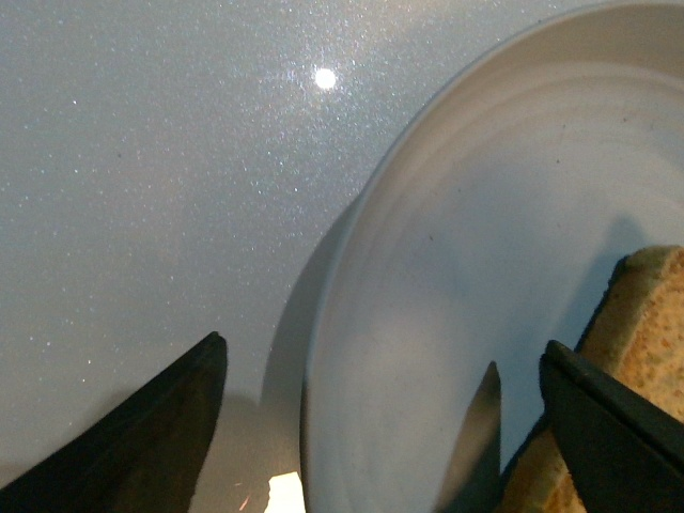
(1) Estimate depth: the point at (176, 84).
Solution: 4.3 inches
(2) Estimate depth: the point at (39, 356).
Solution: 3.9 inches
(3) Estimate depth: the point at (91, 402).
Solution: 4.0 inches
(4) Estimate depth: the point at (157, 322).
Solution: 4.2 inches
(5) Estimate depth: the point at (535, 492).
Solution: 4.0 inches
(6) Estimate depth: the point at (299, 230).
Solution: 4.5 inches
